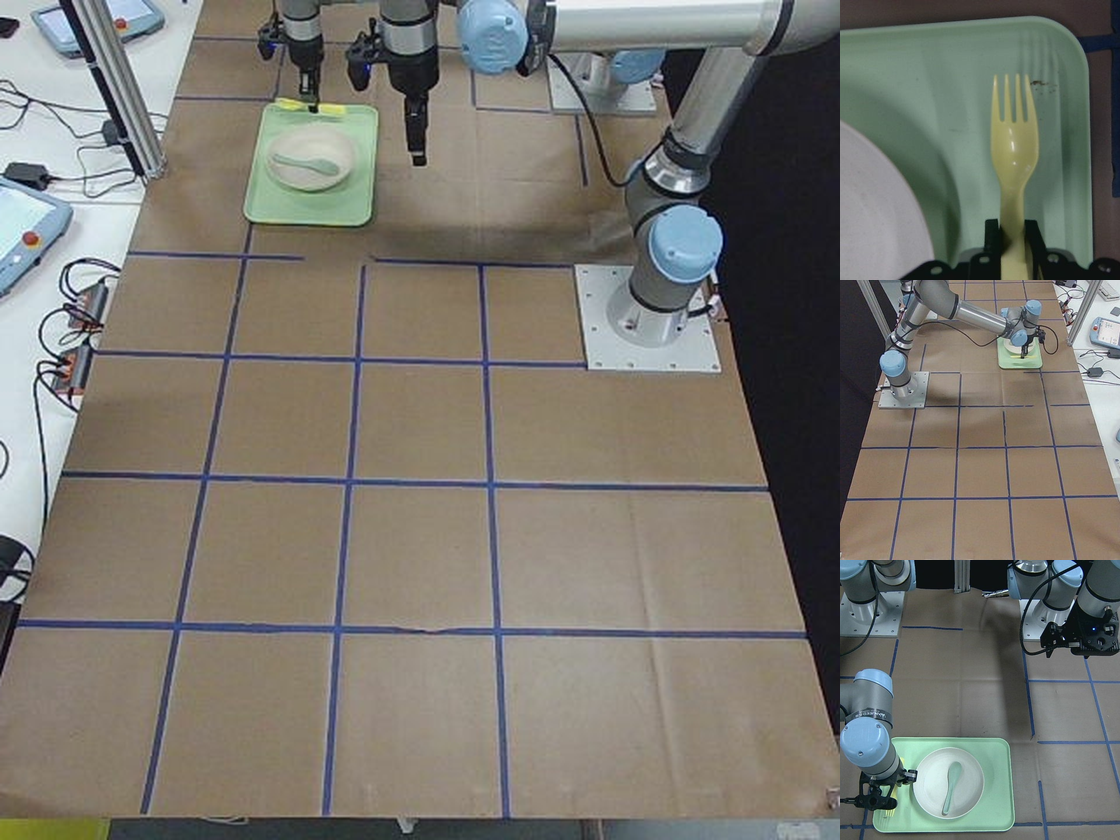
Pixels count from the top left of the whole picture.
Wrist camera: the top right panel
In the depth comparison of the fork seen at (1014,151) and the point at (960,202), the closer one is the fork seen at (1014,151).
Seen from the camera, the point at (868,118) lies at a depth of 17 centimetres.
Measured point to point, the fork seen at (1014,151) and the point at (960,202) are 6 centimetres apart.
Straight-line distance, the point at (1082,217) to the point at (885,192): 13 centimetres.
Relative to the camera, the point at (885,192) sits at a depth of 18 centimetres.
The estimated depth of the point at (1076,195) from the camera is 18 centimetres.
